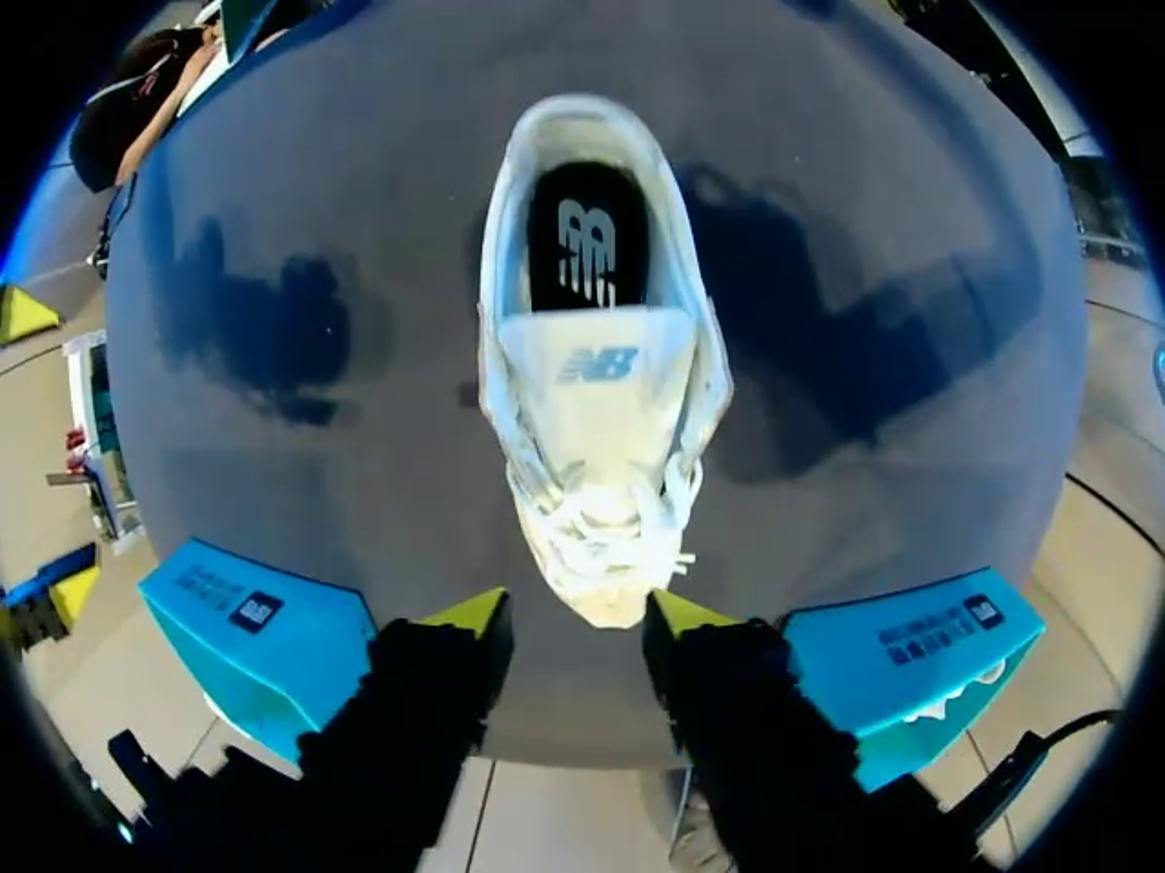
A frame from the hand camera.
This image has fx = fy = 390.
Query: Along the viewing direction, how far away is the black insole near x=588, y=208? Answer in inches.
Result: 6.4 in.
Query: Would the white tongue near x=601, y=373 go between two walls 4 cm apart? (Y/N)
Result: N.
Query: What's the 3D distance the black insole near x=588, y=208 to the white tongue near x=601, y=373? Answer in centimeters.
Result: 9.7 cm.
